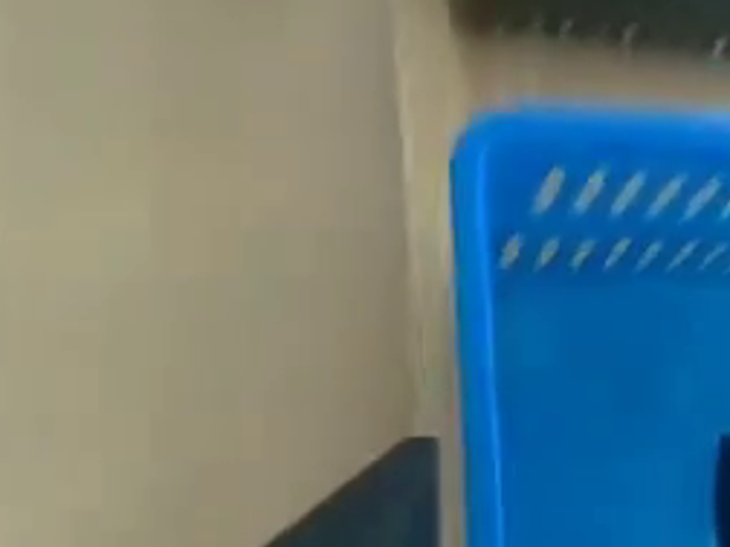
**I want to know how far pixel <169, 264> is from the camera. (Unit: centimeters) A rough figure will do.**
Pixel <169, 264> sits about 23 cm away.

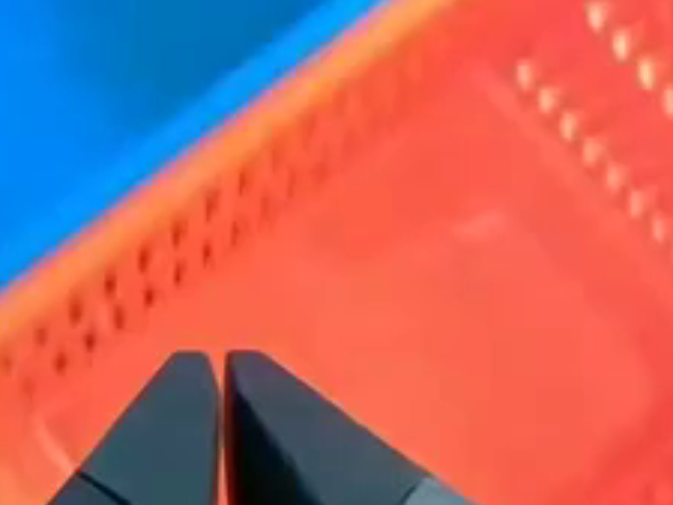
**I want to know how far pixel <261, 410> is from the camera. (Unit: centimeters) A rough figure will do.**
Pixel <261, 410> sits about 9 cm away.

